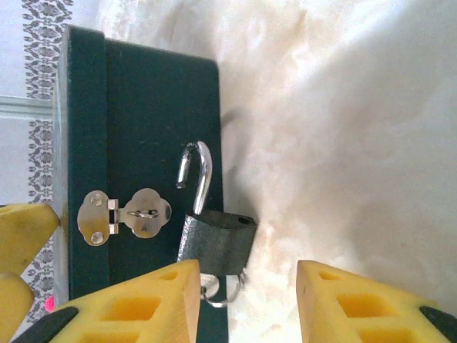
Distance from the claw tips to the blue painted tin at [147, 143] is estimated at 88 mm.
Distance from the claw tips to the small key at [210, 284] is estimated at 63 mm.
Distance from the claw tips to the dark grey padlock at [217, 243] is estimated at 44 mm.
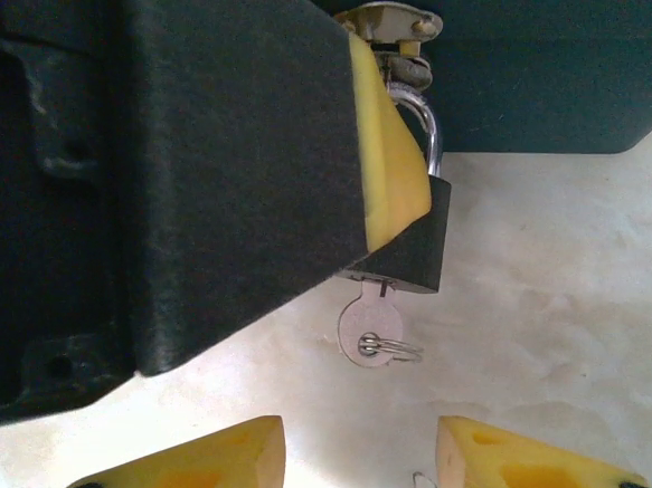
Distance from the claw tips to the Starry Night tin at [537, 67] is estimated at 92 mm.
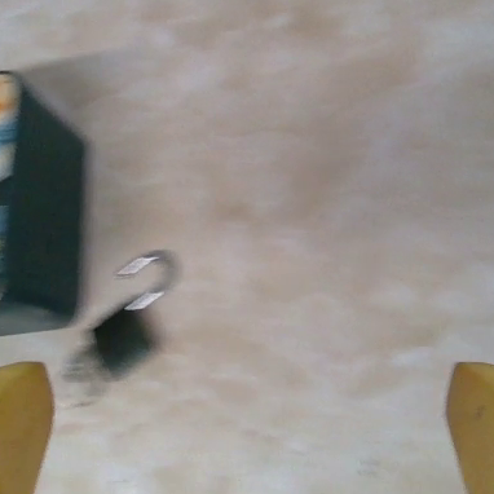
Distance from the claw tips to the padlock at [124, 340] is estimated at 197 mm.
